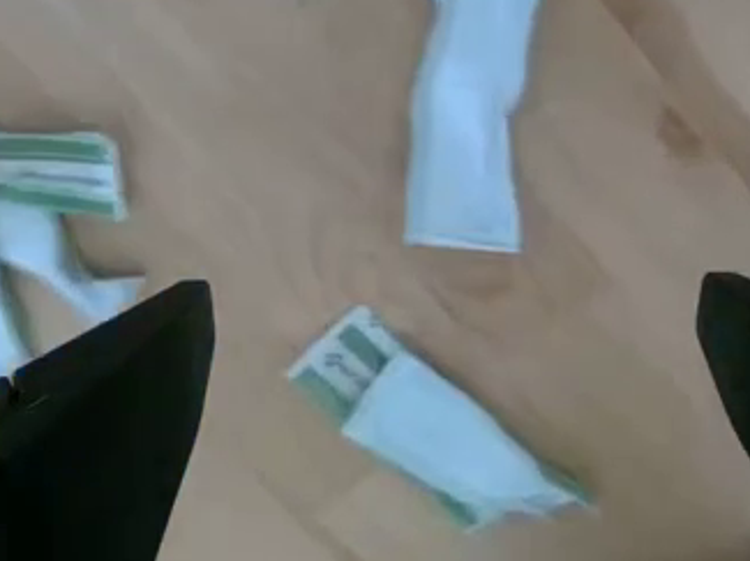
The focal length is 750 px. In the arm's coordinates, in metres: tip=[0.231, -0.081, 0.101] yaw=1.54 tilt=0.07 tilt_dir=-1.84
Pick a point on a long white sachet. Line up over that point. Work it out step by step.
Long white sachet: pixel (469, 95)
Going straight down, the gripper lands at: (447, 117)
Offset right in the picture ≈ 0.006 m
Offset up in the picture ≈ 0.006 m
Picture right, in the arm's axes = (cos(yaw), sin(yaw)) = (cos(1.54), sin(1.54)) = (0.031, 1.000)
Picture up, in the arm's axes = (-sin(yaw), cos(yaw)) = (-1.000, 0.031)
Move = offset right × picture right + offset up × picture up = 0.006 × (0.031, 1.000) + 0.006 × (-1.000, 0.031) = (-0.006, 0.006) m
New position = tip + move = (0.231, -0.081) + (-0.006, 0.006) = (0.225, -0.075) m
Distance to move = √((-0.006)² + 0.006²) = 0.008 m
Lined up already (within 0.02 m)? 0.008 < 0.02, so yes
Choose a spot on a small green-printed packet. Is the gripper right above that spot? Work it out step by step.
Small green-printed packet: pixel (347, 363)
Going straight down, the gripper lands at: (447, 117)
Offset right in the picture ≈ -0.030 m
Offset up in the picture ≈ -0.086 m
Picture right, in the arm's axes = (cos(yaw), sin(yaw)) = (cos(1.54), sin(1.54)) = (0.031, 1.000)
Picture up, in the arm's axes = (-sin(yaw), cos(yaw)) = (-1.000, 0.031)
Move = offset right × picture right + offset up × picture up = -0.030 × (0.031, 1.000) + (-0.086) × (-1.000, 0.031) = (0.085, -0.033) m
New position = tip + move = (0.231, -0.081) + (0.085, -0.033) = (0.316, -0.114) m
Distance to move = √(0.085² + (-0.033)²) = 0.091 m
Lined up (within 0.02 m)? 0.091 ≥ 0.02, so no
